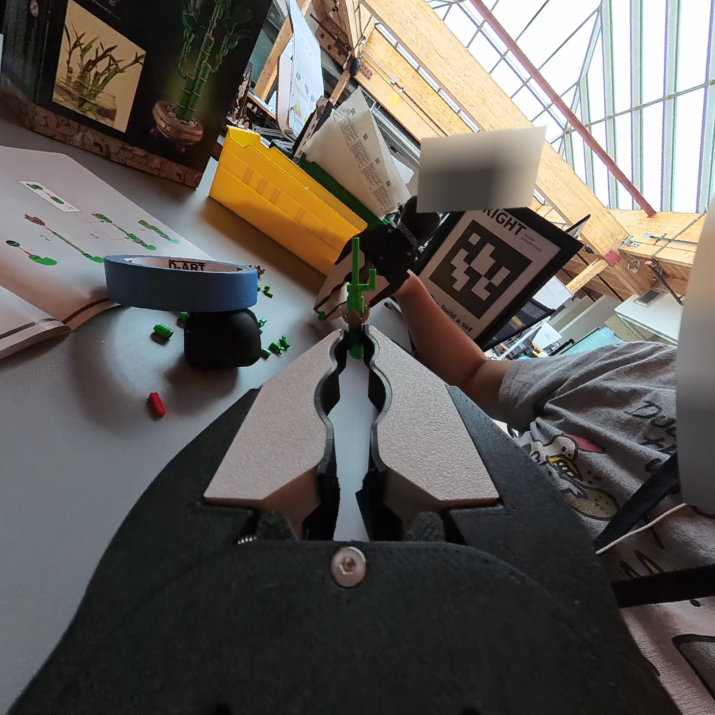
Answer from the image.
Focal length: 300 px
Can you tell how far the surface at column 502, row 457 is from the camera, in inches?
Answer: 2.9
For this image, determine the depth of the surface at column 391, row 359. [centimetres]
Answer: 10.9
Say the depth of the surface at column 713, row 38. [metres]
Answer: 3.761
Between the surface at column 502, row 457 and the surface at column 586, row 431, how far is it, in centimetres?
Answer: 29.9
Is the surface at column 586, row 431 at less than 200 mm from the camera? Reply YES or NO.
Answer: NO
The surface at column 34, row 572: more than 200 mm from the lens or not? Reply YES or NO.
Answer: NO
